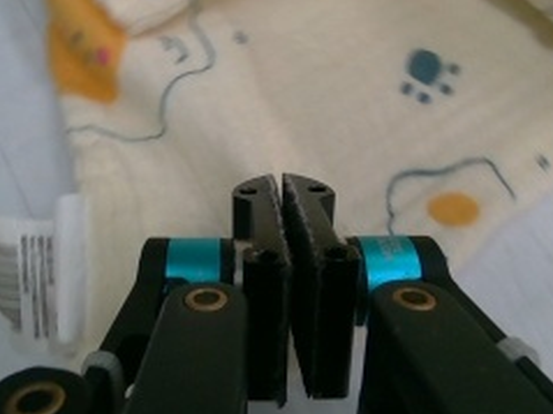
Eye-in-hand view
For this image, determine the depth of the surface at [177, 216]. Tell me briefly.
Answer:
Its depth is about 10.2 cm.
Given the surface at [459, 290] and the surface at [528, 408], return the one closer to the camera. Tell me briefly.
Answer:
The surface at [528, 408].
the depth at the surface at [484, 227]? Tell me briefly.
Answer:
That's 11.9 cm.
